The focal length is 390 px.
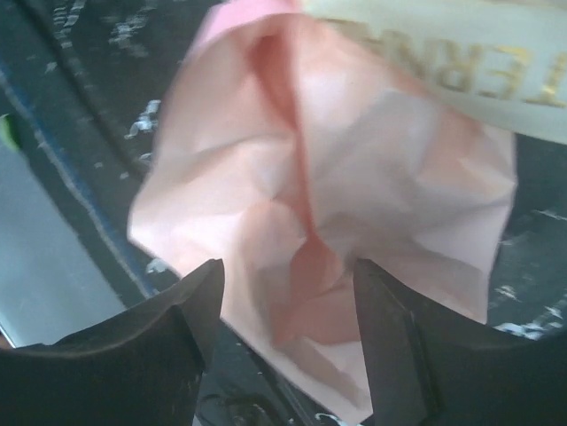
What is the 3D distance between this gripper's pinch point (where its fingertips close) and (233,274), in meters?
0.02

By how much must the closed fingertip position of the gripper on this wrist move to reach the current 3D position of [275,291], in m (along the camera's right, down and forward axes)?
(-0.005, 0.009, -0.005)

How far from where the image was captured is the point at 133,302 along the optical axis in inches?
13.93

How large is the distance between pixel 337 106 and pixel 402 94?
0.02 meters

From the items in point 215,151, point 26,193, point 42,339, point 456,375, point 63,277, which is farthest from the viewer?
point 42,339

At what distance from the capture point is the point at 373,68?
105 millimetres

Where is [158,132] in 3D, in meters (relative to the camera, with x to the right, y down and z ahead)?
(-0.079, -0.051, 0.246)

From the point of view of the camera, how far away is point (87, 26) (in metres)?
0.24

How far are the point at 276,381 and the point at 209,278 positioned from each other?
19.3 centimetres

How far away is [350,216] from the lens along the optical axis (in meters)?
0.13

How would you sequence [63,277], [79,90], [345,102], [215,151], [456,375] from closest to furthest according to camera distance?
1. [456,375]
2. [345,102]
3. [215,151]
4. [79,90]
5. [63,277]

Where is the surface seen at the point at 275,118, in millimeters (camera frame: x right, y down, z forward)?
(-3, -32, 131)

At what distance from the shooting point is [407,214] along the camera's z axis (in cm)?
12.9

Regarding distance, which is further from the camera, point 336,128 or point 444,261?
point 444,261

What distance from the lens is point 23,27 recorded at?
0.28 metres

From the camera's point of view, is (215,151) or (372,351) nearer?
(372,351)

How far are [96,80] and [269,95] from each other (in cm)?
18.7

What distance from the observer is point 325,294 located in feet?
0.49

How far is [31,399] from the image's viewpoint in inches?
1.79

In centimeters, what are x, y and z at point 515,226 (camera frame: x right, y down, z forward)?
(9.3, 0.6, 15.1)

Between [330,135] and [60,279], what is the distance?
0.42m

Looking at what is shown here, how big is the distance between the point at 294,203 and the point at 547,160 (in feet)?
0.31

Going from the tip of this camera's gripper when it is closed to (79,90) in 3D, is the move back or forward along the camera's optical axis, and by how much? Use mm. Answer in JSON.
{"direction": "forward", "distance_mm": 127}

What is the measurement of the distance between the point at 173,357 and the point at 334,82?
0.273ft

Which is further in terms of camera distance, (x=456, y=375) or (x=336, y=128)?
(x=336, y=128)

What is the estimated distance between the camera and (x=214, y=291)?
0.13 m

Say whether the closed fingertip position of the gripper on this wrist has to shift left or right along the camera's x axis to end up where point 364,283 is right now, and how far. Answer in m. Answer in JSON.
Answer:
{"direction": "right", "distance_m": 0.025}
